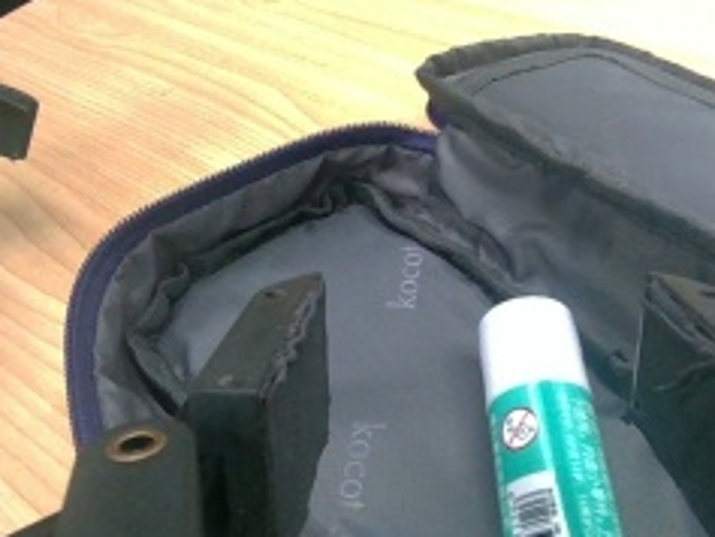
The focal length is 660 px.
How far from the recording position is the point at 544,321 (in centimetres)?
16.0

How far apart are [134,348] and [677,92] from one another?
202 mm

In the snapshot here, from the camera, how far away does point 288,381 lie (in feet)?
0.251

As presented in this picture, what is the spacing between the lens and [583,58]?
248mm

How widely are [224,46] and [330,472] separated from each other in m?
0.257

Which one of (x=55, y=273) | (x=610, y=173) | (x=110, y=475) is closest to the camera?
(x=110, y=475)

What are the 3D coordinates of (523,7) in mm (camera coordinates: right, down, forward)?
(82, -128, 318)

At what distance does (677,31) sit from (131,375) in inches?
10.26

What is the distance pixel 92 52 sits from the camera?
1.250ft

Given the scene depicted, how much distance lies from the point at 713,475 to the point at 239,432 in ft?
0.184

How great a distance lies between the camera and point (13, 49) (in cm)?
40.4

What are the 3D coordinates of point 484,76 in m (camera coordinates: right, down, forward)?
(0.045, -0.067, 0.229)

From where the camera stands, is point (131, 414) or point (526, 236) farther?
point (526, 236)

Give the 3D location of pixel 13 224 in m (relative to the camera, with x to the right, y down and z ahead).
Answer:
(-0.142, -0.018, 0.288)

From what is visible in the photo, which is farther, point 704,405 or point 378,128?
point 378,128

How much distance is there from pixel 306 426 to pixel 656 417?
4.8cm

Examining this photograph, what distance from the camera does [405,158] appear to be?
0.228 metres

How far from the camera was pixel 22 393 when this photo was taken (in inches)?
8.85

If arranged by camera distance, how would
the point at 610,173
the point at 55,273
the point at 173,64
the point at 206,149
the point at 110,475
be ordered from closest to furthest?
1. the point at 110,475
2. the point at 610,173
3. the point at 55,273
4. the point at 206,149
5. the point at 173,64

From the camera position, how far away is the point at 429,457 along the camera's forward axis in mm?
167

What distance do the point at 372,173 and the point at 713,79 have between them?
0.480 feet

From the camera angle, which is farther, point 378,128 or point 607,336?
point 378,128

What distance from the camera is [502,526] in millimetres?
150
